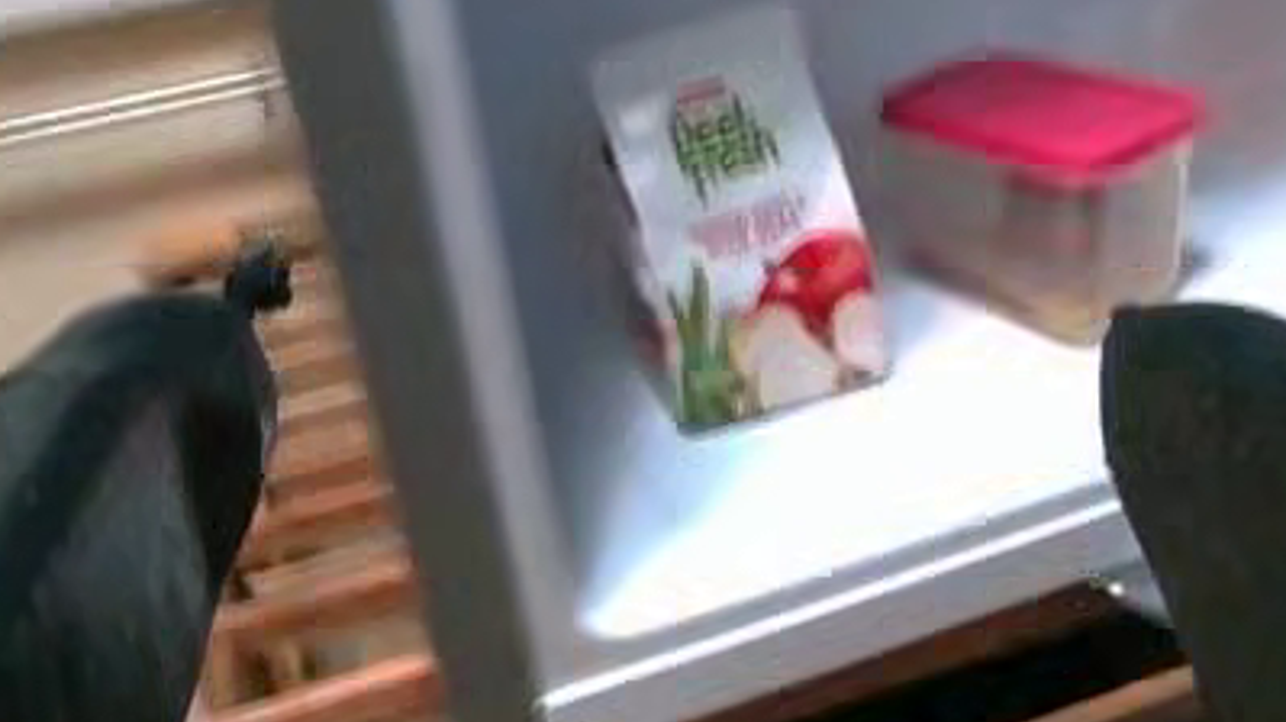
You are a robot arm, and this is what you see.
> How long is the carton near (739, 220), as best you can tell in inches? Round it. Spell it out.
Five inches
> Please check if the carton near (739, 220)'s width goes beyond 4 inches. Write 1 for yes and 0 for no.
0
